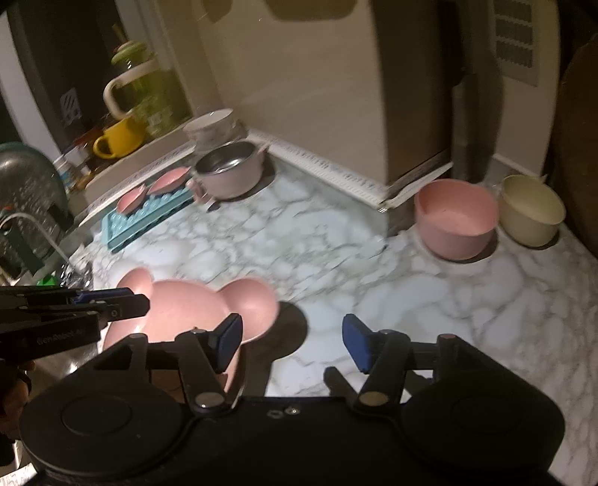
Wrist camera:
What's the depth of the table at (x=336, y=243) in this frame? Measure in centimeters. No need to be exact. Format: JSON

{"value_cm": 39}

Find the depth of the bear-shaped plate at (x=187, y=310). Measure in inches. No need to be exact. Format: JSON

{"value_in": 12}

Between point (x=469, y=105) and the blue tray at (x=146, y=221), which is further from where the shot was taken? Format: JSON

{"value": "blue tray at (x=146, y=221)"}

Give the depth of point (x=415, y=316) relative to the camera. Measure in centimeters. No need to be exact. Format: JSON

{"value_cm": 29}

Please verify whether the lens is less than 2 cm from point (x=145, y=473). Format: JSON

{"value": false}

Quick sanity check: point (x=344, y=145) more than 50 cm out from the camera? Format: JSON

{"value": false}

